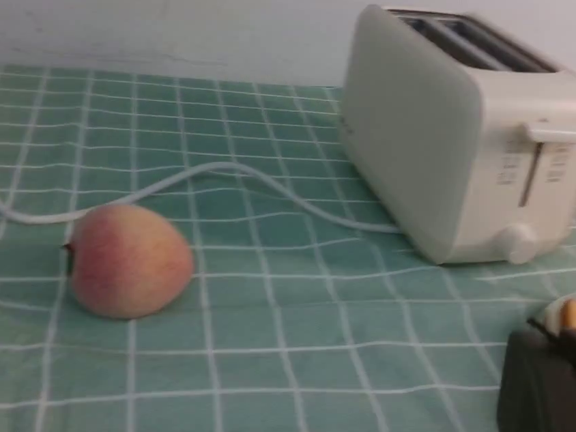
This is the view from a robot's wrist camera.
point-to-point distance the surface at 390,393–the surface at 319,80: 0.527 meters
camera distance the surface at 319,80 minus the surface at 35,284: 0.402 meters
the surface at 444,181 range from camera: 0.448 meters
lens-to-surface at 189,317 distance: 0.409 meters
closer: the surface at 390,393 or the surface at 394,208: the surface at 390,393
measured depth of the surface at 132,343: 0.383 meters
